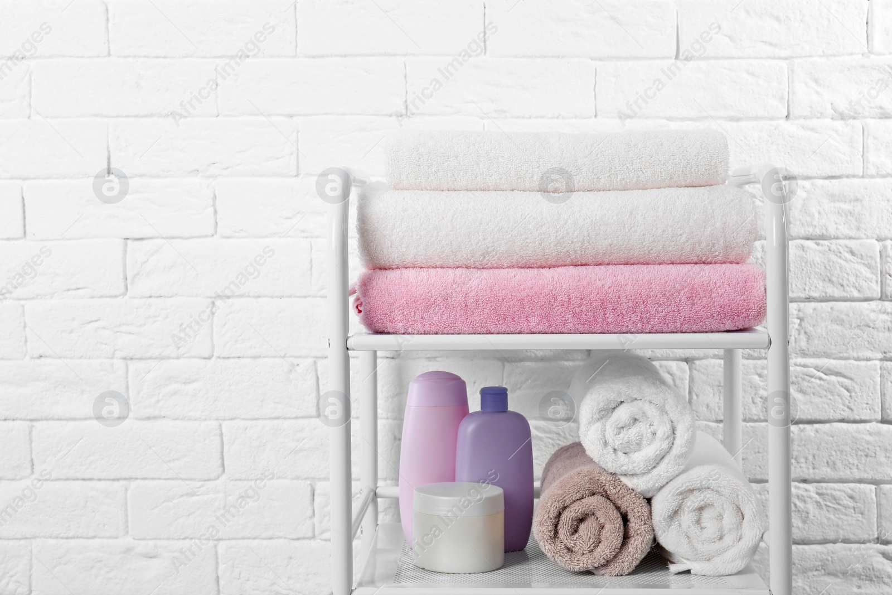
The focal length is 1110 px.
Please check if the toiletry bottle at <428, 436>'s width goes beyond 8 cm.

No.

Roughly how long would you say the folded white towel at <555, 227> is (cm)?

38.8 cm.

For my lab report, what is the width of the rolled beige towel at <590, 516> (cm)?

13.9 cm.

